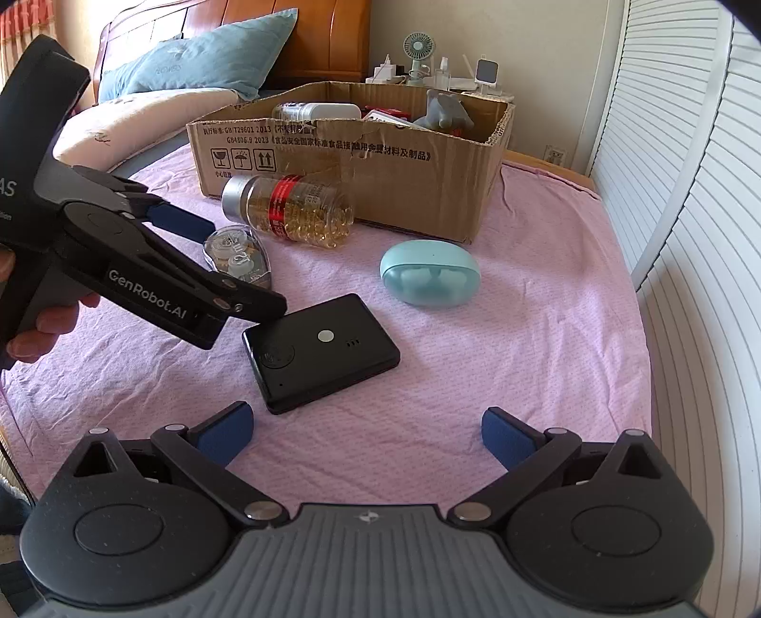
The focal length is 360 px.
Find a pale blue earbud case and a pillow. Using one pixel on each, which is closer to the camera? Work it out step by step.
Pale blue earbud case: pixel (429, 273), depth ≈ 19.1 cm
Pillow: pixel (233, 56), depth ≈ 80.7 cm
Compare the depths: 19.1 < 80.7
Answer: pale blue earbud case
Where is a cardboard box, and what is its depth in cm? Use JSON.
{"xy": [426, 183], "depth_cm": 20.8}
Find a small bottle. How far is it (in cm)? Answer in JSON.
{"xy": [286, 207], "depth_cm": 21.1}
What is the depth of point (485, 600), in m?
0.04
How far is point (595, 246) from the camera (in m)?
0.24
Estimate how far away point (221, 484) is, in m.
0.06
